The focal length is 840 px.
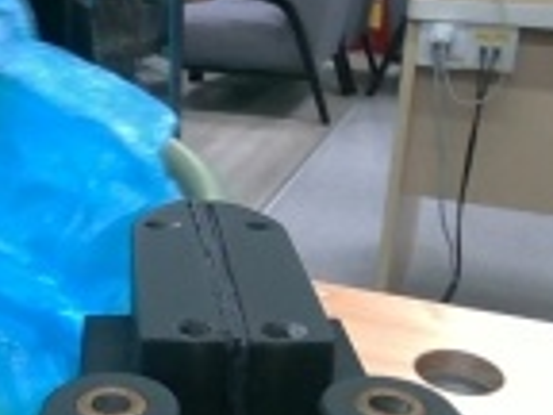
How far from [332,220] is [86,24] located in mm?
1124

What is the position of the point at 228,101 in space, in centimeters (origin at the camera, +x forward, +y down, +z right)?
(372.6, -46.7, -22.5)

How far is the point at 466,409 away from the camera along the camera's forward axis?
46.9cm

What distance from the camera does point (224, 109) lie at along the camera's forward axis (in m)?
3.58

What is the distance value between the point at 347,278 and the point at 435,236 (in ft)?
1.29

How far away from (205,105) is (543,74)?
2152 mm

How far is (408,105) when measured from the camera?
1701 mm

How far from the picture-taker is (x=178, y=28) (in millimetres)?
2074

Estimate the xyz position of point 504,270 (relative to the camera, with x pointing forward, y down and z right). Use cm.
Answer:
(229.1, 16.6, 57.6)

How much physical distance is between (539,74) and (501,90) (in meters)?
0.07

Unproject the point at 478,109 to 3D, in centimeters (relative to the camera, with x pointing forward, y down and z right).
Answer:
(165.2, -18.3, 36.6)

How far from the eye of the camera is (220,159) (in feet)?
9.66

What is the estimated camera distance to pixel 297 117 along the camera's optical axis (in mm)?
3522

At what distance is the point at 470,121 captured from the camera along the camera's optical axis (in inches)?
65.69

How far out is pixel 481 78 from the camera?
5.349 feet

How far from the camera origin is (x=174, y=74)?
6.864 ft
